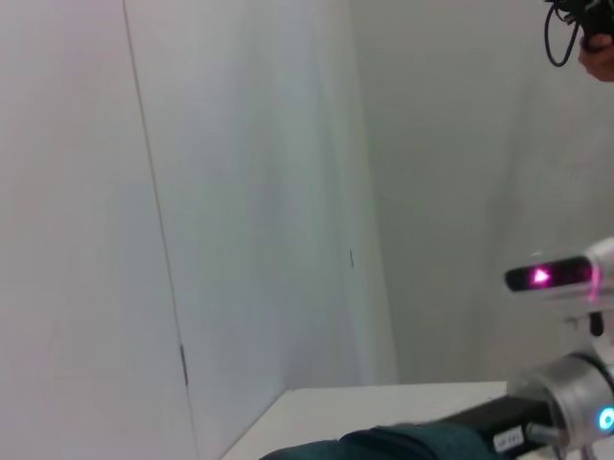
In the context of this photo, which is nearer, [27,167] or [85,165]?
[27,167]

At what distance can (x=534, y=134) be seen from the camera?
4.765ft

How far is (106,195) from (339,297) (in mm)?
692

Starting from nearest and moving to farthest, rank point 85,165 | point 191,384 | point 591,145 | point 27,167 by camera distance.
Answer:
point 27,167 → point 85,165 → point 191,384 → point 591,145

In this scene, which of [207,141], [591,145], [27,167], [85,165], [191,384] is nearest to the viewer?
[27,167]

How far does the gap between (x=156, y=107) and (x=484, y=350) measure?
120.5 centimetres

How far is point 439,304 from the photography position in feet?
5.089

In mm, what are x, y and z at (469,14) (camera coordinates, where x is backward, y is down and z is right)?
(-1459, -540, 418)

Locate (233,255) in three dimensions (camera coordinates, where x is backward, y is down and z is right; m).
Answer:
(-0.728, 0.028, -0.084)

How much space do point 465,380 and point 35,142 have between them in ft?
4.481

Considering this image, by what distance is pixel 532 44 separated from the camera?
1.433 metres

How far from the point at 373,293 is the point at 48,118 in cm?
107.2

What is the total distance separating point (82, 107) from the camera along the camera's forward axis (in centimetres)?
49.4

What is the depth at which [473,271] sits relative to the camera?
1.520 meters

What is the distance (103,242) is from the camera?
499 mm

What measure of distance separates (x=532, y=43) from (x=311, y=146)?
0.716m

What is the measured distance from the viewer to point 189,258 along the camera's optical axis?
0.628 m

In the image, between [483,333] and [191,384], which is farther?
[483,333]

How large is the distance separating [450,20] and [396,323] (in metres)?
0.795

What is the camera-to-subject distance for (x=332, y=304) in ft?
3.578

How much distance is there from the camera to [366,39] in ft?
5.029

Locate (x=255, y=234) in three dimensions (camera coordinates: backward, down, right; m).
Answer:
(-0.798, 0.002, -0.062)

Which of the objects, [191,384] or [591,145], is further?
[591,145]
